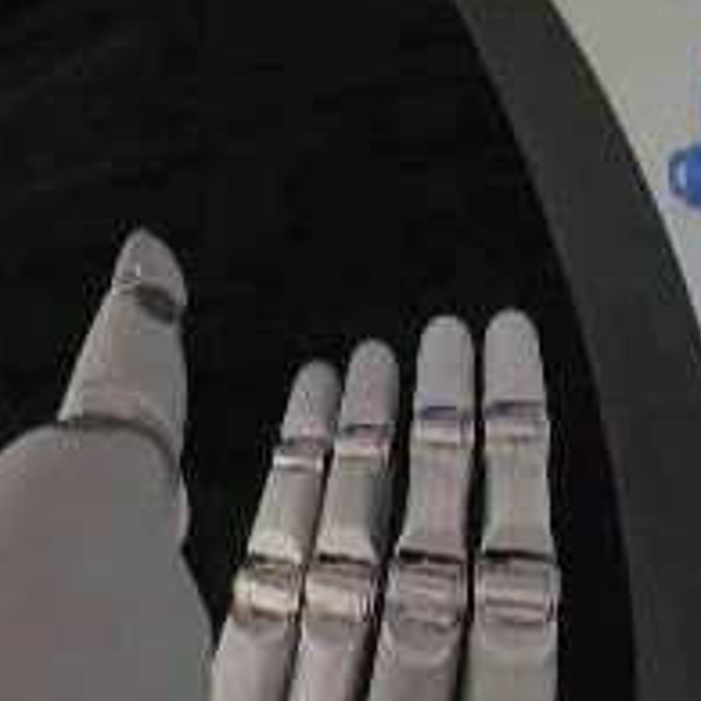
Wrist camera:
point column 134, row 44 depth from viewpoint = 1.034 m
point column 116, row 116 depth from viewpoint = 0.944 m
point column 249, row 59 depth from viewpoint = 0.966 m
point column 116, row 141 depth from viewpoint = 0.893 m
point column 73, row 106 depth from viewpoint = 0.975 m
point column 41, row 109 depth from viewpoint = 0.984 m
